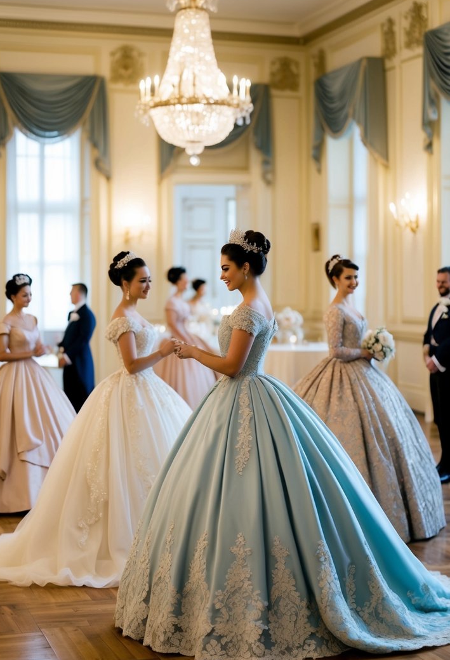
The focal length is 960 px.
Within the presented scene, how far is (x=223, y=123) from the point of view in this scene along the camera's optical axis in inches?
332

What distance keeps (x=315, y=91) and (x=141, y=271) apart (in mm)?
6956

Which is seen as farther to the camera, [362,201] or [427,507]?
[362,201]

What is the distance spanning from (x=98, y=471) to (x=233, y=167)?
765 centimetres

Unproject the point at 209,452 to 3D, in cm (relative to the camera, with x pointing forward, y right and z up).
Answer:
(369, -6, -47)

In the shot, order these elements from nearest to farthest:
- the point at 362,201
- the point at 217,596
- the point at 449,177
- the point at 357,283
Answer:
the point at 217,596 < the point at 357,283 < the point at 449,177 < the point at 362,201

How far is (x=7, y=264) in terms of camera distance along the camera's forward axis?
11.1m

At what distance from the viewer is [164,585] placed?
360 centimetres

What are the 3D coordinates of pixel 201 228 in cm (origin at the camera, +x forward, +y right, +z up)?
(1272, -31, 135)

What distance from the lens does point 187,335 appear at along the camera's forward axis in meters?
8.98

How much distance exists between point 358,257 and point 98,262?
305 cm

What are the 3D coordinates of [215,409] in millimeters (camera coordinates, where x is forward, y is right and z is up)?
(3812, -38, -318)

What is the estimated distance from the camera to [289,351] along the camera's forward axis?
8.54 m

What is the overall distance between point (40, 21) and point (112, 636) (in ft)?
28.9

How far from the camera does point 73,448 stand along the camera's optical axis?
485 centimetres

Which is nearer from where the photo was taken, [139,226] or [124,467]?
[124,467]

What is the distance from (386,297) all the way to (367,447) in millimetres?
5079

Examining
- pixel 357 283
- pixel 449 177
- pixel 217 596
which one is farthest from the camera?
pixel 449 177

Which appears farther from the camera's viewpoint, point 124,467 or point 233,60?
point 233,60

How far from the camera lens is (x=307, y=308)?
1202 centimetres

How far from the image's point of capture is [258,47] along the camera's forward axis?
11719 mm

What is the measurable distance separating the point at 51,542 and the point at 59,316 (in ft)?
22.4

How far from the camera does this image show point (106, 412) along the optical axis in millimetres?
4895
